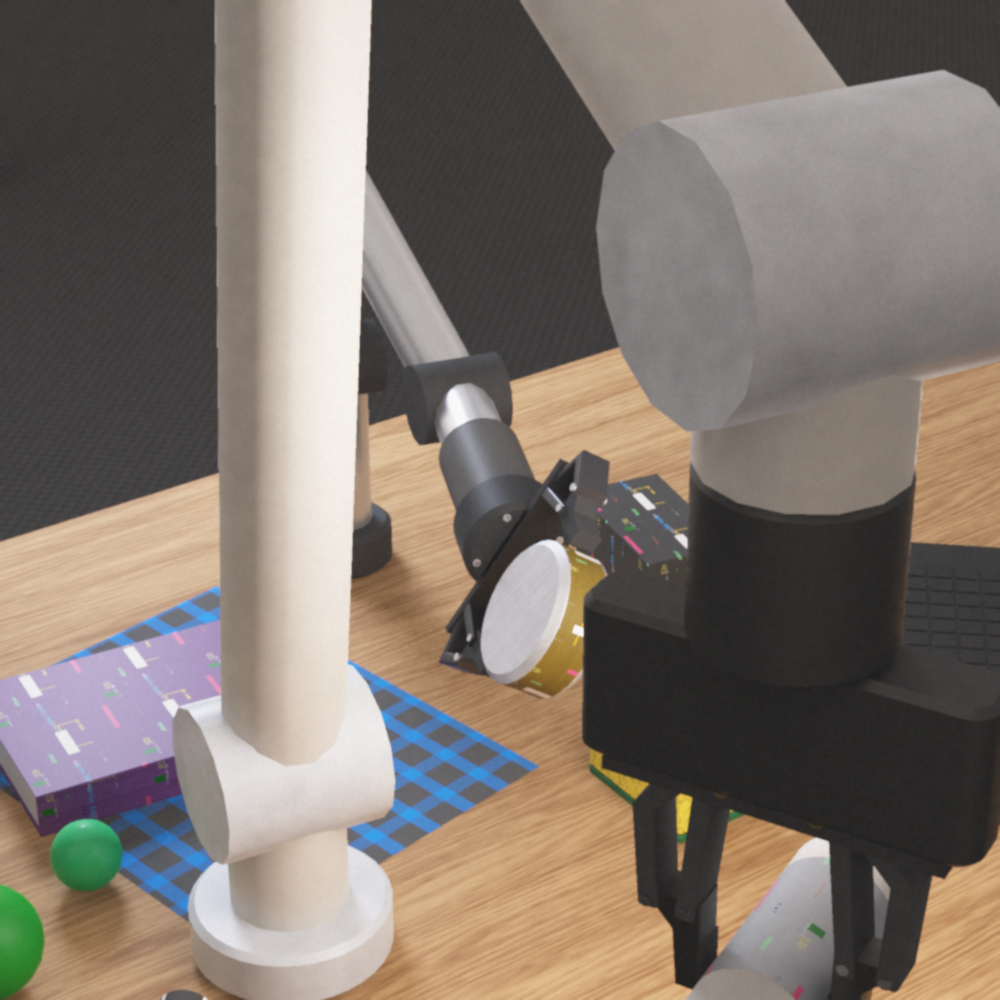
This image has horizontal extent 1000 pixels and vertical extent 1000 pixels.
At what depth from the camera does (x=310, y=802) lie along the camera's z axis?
124.8 cm

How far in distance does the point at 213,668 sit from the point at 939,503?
60.7 centimetres

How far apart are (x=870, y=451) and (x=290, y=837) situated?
0.660 metres

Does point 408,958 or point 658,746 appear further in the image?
point 408,958

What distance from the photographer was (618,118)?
27.27 inches

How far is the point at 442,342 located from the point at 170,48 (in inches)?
151.55

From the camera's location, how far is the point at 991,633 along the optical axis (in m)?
1.616

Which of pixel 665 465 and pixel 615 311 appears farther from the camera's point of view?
pixel 665 465

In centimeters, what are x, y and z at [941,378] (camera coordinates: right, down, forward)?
(38.4, -10.6, 200.5)

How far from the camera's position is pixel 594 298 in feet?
12.984

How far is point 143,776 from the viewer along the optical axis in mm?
1453

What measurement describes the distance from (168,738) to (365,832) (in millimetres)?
145

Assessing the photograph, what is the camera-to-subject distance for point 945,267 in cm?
64.2

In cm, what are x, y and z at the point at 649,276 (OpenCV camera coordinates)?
(4.3, -6.5, 66.7)

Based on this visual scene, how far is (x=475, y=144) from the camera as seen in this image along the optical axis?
462.9 cm

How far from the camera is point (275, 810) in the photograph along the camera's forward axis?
1240 millimetres

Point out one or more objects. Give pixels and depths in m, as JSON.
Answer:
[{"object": "ball", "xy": [86, 855], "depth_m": 1.363}]
